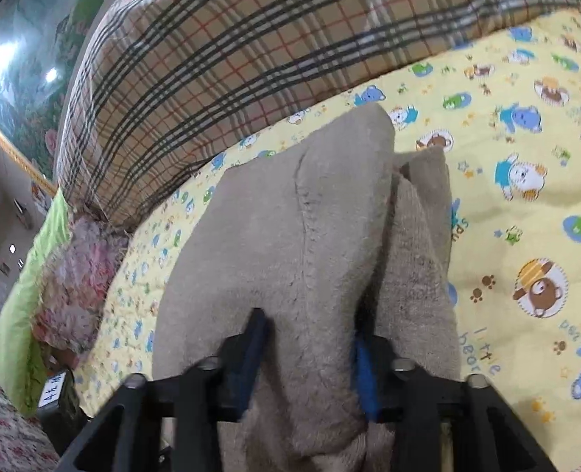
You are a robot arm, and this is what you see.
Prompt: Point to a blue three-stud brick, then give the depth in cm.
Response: Not found

Prompt: distance from camera to point (319, 328)?
Response: Approx. 10.4 cm

Prompt: How far from the camera would you say point (304, 46) is?
Response: Approx. 23.6 cm

